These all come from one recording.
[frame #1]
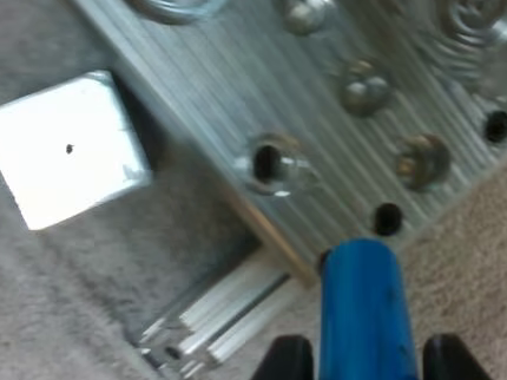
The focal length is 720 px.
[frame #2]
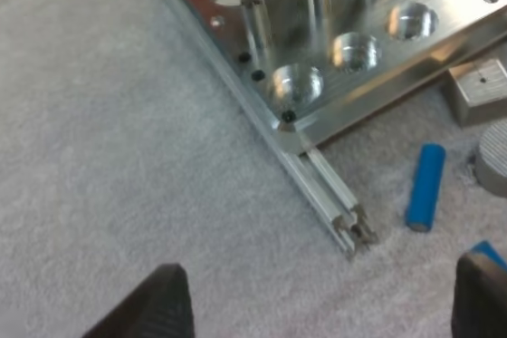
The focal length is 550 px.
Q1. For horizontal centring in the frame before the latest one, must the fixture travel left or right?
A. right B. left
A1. B. left

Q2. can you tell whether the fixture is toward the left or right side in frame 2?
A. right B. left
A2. A. right

